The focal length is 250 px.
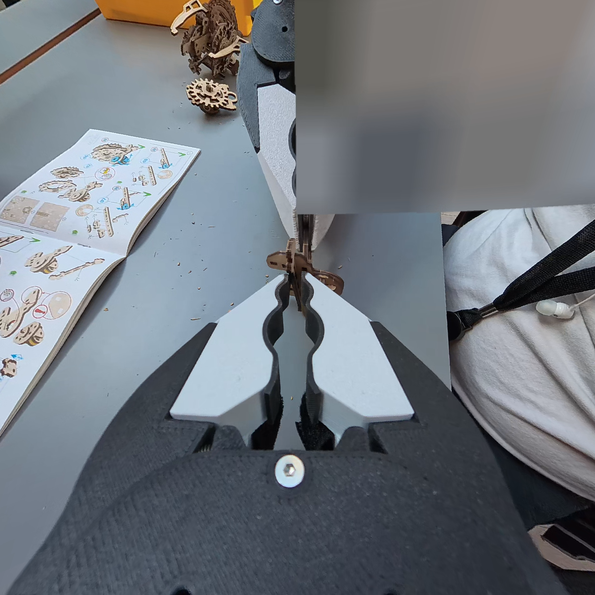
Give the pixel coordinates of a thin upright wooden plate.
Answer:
(297, 296)

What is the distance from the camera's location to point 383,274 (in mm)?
213

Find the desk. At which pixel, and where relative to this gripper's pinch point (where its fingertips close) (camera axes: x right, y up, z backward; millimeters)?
(209, 257), offset (-77, 21, -66)

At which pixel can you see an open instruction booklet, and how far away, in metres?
(96, 206), 0.233 metres

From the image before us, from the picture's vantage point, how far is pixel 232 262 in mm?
216

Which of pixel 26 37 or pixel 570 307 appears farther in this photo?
pixel 26 37

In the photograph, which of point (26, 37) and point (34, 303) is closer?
point (34, 303)

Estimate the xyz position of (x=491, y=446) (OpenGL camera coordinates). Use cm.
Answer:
(21.1, -16.2, -27.2)

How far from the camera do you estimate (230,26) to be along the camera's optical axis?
30.3cm

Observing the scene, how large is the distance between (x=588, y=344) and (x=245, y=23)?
59.0cm

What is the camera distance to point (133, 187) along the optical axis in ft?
0.817

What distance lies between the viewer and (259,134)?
15.2 centimetres

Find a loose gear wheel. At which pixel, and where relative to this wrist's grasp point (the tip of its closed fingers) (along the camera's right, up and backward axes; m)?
[209, 95], offset (-0.103, 0.223, -0.140)

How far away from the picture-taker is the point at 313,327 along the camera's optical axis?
0.102m

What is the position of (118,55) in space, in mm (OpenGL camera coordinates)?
(-272, 368, -380)

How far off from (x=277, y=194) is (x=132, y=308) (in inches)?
5.70

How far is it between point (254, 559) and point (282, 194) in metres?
0.151

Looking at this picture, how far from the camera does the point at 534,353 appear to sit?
0.210 meters

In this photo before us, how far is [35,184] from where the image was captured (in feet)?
0.812

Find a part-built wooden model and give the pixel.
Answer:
[209,41]

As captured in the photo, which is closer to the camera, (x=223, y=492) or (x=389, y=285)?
(x=223, y=492)

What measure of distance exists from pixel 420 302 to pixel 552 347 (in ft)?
0.369
